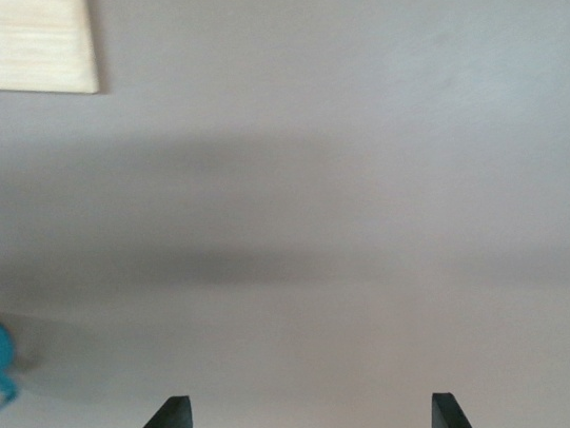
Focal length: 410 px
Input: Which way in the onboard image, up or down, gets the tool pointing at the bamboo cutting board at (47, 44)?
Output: up
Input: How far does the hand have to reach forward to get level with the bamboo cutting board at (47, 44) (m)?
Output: 0.174
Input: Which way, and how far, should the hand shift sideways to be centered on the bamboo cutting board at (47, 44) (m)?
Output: left: 0.212
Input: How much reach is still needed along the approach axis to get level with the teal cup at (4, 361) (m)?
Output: 0.224
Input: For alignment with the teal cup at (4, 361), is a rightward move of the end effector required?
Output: Nope.
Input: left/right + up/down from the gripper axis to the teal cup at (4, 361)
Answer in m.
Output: left: 0.312 and down: 0.072
